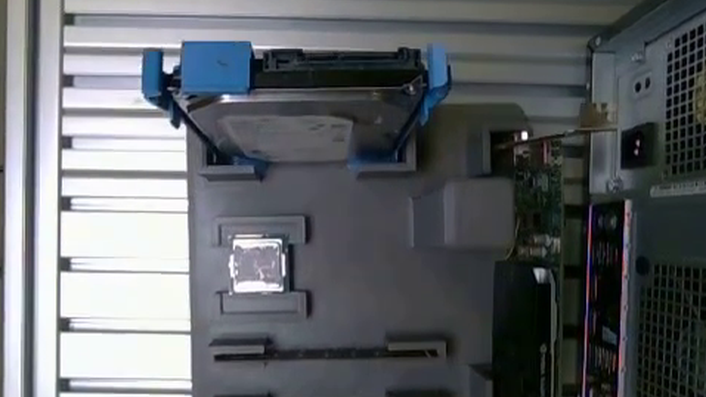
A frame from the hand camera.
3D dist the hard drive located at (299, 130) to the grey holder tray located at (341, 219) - 4 inches
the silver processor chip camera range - 14 inches
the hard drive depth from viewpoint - 11 inches
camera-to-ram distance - 15 inches
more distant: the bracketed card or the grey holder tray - the grey holder tray
